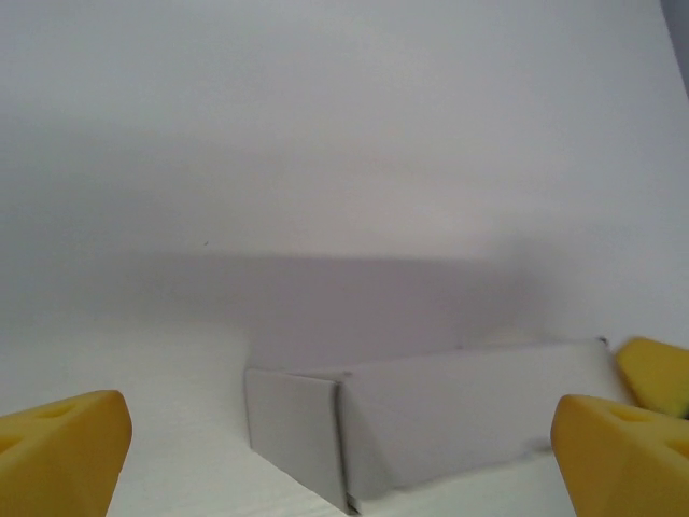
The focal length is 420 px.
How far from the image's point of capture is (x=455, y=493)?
0.850ft

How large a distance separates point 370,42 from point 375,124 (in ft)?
0.22

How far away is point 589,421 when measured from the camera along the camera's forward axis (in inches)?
3.21

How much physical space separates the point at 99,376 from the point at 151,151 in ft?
0.38

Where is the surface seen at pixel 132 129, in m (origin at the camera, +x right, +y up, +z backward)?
(-0.108, 0.067, -0.219)

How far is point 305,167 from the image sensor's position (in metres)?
0.27

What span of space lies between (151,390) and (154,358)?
0.01 metres

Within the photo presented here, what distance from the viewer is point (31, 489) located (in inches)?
2.59

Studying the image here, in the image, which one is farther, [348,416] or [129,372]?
[129,372]

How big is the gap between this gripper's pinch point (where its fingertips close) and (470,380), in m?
0.08

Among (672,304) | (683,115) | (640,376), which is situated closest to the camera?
(640,376)

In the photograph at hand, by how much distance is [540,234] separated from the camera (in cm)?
37.0

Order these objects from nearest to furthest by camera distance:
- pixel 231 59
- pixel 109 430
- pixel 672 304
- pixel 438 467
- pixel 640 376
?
pixel 109 430, pixel 438 467, pixel 640 376, pixel 231 59, pixel 672 304

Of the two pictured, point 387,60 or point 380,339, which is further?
point 387,60

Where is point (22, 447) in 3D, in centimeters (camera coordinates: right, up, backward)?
(-5.1, -3.0, -6.6)

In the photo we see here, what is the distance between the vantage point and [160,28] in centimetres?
23.7

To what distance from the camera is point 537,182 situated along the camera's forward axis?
38.3 centimetres

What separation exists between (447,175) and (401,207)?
58mm

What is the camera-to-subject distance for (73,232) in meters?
0.20

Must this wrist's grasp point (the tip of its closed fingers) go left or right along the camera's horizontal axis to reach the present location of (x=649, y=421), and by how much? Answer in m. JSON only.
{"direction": "right", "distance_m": 0.055}

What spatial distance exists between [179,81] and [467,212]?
8.73 inches

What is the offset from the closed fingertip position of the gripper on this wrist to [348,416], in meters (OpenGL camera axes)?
(0.000, -0.015, -0.038)

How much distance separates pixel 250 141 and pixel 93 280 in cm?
11.5

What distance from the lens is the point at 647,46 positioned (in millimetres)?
565

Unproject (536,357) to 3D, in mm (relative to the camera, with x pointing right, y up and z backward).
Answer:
(81, -41, -174)

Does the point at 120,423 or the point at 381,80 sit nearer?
the point at 120,423

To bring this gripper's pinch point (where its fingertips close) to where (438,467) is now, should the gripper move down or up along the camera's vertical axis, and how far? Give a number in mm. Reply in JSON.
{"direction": "down", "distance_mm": 30}
